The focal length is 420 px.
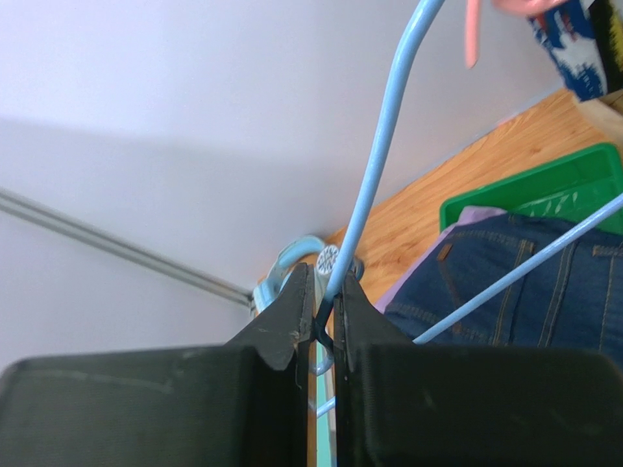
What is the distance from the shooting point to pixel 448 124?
28.21 inches

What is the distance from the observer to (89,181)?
0.80 m

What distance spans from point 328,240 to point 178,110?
419 mm

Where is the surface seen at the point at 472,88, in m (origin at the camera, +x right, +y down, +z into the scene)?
(0.261, -0.235, 0.663)

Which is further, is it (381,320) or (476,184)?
(476,184)

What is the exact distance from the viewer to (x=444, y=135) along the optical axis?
2.416 ft

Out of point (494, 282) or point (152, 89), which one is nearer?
point (494, 282)

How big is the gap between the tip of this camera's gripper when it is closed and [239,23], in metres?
0.54

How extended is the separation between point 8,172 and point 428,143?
0.76 m

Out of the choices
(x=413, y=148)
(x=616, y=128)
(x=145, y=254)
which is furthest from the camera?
(x=145, y=254)

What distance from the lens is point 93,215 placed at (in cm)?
86.9

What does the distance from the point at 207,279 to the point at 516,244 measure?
76.3 cm

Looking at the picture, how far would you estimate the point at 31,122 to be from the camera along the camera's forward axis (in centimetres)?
69.4

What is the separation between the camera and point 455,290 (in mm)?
464

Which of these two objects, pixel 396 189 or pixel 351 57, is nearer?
pixel 351 57

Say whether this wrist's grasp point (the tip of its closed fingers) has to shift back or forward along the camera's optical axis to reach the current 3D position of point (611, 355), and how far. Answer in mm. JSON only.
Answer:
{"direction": "forward", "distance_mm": 227}

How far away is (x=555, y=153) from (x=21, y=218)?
37.77 inches

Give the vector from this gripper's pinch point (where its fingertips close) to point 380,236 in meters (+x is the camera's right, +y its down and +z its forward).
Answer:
(0.132, -0.011, 0.672)

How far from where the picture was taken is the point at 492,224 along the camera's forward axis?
517 mm

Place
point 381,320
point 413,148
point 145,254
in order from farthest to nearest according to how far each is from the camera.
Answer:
point 145,254
point 413,148
point 381,320

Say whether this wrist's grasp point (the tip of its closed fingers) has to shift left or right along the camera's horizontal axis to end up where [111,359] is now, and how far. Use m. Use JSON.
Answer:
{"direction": "left", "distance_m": 0.022}

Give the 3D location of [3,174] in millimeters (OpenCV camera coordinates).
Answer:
(-557, -107, 775)

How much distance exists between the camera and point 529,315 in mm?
419

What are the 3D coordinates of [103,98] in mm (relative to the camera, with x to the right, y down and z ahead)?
(-324, -211, 663)

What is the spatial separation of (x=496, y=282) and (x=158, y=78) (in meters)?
0.56

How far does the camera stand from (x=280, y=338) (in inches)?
3.43

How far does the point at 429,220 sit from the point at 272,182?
306 mm
